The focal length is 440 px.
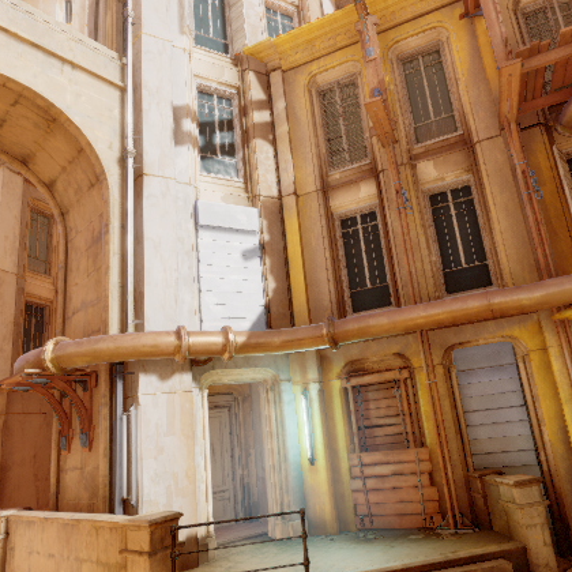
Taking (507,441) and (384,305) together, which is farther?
(384,305)

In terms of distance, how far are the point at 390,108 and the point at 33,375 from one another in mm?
9740

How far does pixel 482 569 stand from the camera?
614cm

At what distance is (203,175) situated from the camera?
11.0 m

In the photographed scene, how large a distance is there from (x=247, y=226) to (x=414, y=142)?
4598 millimetres

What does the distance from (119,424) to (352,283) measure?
19.4 feet

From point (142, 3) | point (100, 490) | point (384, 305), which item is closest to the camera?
point (100, 490)

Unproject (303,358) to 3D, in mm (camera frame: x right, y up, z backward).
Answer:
(431, -1690, -9912)

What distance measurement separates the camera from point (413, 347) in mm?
9108

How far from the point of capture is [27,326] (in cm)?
1700

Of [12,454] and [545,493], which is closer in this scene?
[545,493]

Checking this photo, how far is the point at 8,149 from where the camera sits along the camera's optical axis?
10.9 meters

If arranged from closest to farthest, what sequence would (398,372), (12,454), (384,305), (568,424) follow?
1. (568,424)
2. (398,372)
3. (384,305)
4. (12,454)

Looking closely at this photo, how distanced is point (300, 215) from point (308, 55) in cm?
457

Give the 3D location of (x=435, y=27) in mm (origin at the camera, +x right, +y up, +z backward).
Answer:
(3763, 6401, -10906)

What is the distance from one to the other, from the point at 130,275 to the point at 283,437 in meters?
4.73

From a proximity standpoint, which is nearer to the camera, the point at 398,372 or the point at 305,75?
the point at 398,372

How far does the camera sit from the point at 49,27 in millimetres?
9995

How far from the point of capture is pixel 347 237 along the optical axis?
10984 mm

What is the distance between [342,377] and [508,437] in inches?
142

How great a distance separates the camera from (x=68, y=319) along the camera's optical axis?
10.6 meters

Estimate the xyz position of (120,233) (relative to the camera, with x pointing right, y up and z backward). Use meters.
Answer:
(-3.48, 1.09, -9.70)

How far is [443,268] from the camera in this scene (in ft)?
32.0
